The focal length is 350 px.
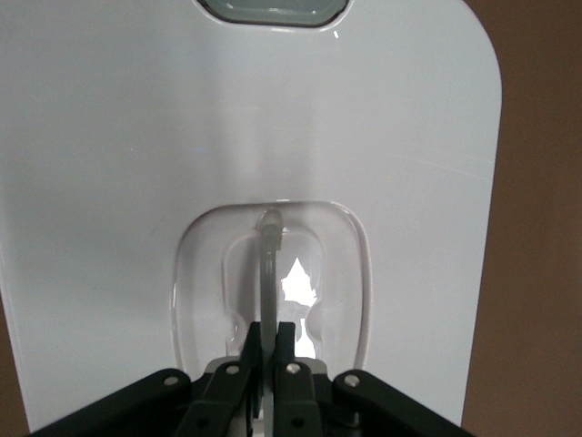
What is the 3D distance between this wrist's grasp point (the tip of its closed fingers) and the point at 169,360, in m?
0.053

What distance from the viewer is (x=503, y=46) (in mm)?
346

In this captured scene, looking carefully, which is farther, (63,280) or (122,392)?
(63,280)

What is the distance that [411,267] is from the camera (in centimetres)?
19.3

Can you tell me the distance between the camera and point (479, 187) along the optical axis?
0.190 meters

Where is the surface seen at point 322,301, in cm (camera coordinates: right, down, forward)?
(1.5, 4.1, 18.4)

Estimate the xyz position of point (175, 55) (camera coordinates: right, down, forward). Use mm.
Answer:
(-69, -98, 205)

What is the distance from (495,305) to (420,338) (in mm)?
263

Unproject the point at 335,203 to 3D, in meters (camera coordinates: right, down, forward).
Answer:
(0.021, -0.009, 0.176)

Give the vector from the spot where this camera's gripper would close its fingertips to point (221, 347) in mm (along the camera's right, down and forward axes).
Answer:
(-25, -1, 9)

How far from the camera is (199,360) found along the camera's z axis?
17.5cm

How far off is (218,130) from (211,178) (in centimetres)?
2.2

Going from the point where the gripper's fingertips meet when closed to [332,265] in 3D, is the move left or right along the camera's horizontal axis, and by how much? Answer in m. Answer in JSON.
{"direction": "right", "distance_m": 0.030}

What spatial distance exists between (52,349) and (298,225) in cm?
19.8

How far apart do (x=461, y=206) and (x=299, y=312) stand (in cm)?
10.5

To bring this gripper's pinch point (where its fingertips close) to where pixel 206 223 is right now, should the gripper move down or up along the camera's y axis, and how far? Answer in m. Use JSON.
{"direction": "up", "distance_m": 0.062}

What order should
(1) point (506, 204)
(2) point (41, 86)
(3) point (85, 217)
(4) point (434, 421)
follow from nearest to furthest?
(4) point (434, 421)
(2) point (41, 86)
(3) point (85, 217)
(1) point (506, 204)

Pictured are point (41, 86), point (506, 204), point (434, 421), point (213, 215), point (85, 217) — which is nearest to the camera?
point (434, 421)

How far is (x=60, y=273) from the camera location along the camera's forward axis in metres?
0.229

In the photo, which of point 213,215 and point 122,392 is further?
point 213,215

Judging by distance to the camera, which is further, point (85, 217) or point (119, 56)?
point (85, 217)

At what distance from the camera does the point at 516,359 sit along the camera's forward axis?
43.6 cm

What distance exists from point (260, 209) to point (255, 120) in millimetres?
41

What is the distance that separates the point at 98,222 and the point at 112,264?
0.81 inches

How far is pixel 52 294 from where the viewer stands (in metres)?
0.230

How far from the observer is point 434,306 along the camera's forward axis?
20.3 centimetres

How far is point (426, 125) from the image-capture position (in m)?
0.175
